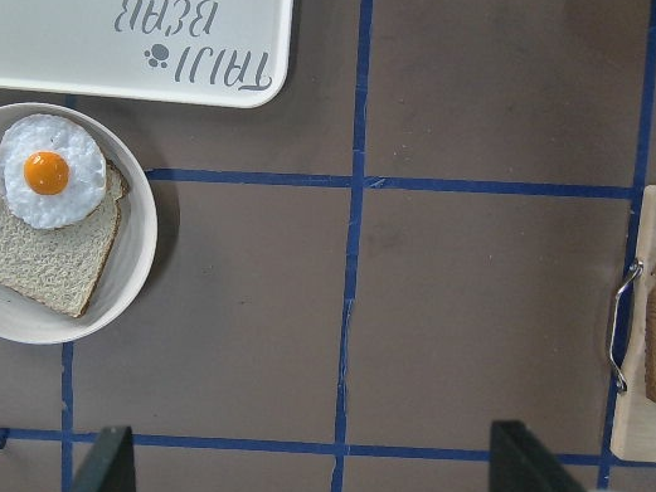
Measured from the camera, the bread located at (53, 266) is 0.490 m away.
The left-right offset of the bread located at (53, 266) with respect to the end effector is 0.191 m to the left.
